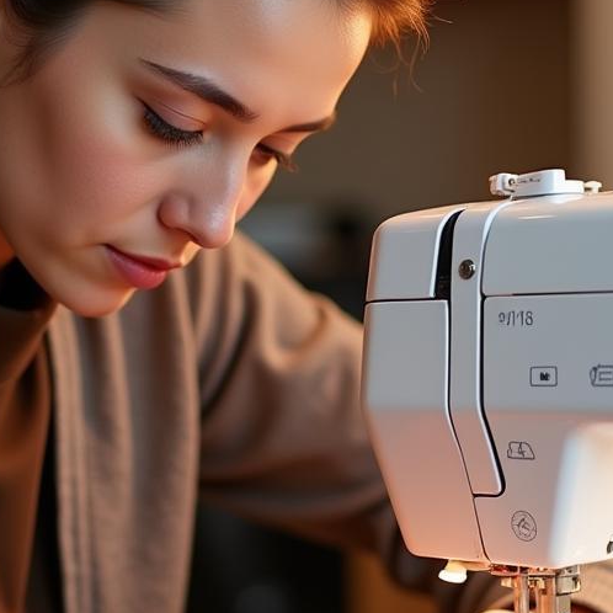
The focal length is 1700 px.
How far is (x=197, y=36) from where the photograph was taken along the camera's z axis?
1.18 metres

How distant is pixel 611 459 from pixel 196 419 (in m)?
0.71

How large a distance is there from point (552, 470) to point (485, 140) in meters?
2.68

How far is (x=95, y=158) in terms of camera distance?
4.03 feet

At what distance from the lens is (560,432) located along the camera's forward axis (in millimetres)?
1002

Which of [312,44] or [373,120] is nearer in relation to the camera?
[312,44]

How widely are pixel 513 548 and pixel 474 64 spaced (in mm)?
2713

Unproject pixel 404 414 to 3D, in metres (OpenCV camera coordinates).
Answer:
(0.06, 0.07, 1.06)

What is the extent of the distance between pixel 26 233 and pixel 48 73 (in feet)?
0.45

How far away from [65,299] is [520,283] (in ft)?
1.47

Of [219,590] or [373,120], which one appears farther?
[373,120]

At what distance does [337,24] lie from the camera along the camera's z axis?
1.24m

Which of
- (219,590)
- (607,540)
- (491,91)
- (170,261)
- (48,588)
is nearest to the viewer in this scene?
(607,540)

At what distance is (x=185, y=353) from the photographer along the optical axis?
1.68 m

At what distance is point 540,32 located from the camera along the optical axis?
3.61 metres

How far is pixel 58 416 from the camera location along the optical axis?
61.3 inches

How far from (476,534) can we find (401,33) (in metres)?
0.50

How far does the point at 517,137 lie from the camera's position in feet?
11.8

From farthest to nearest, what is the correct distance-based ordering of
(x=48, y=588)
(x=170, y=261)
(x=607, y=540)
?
(x=48, y=588)
(x=170, y=261)
(x=607, y=540)

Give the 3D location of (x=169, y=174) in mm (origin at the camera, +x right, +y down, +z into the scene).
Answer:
(-99, -95, 1242)

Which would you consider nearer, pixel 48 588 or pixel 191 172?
pixel 191 172

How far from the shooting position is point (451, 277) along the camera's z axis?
105 cm

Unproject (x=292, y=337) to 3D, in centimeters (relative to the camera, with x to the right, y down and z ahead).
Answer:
(-1, 3, 179)
